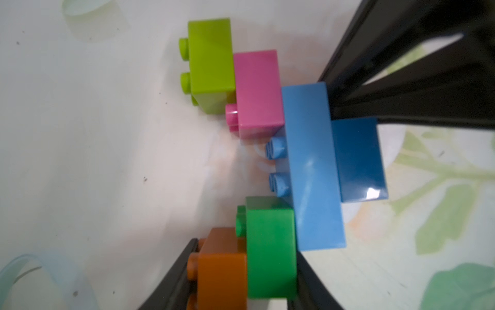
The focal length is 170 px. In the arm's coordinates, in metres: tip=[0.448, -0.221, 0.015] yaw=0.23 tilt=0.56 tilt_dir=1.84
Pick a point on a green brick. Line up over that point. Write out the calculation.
Green brick: at (205, 48)
Spot straight below the gripper: (242, 248)
Error right in the image: about -0.017 m
Error up in the image: about 0.097 m
Image right, in the arm's axes = (cos(yaw), sin(yaw)) = (cos(0.23), sin(0.23)) = (0.974, 0.228)
Image up, in the arm's axes = (-sin(yaw), cos(yaw)) = (-0.228, 0.974)
Move = error right * image right + error up * image up = -0.017 * (0.974, 0.228) + 0.097 * (-0.228, 0.974) = (-0.039, 0.091) m
Target = tip + move = (0.448, -0.221) + (-0.039, 0.091) = (0.409, -0.130) m
Length of the move = sqrt((-0.039)^2 + 0.091^2) = 0.099 m
Already lined up (within 0.02 m)? 0.099 >= 0.02, so no
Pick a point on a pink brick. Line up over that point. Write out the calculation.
Pink brick: at (256, 114)
Spot straight below the gripper: (242, 248)
Error right in the image: about 0.008 m
Error up in the image: about 0.065 m
Image right, in the arm's axes = (cos(yaw), sin(yaw)) = (cos(0.23), sin(0.23)) = (0.974, 0.228)
Image up, in the arm's axes = (-sin(yaw), cos(yaw)) = (-0.228, 0.974)
Move = error right * image right + error up * image up = 0.008 * (0.974, 0.228) + 0.065 * (-0.228, 0.974) = (-0.007, 0.065) m
Target = tip + move = (0.448, -0.221) + (-0.007, 0.065) = (0.441, -0.156) m
Length of the move = sqrt((-0.007)^2 + 0.065^2) = 0.065 m
Already lined up (within 0.02 m)? 0.065 >= 0.02, so no
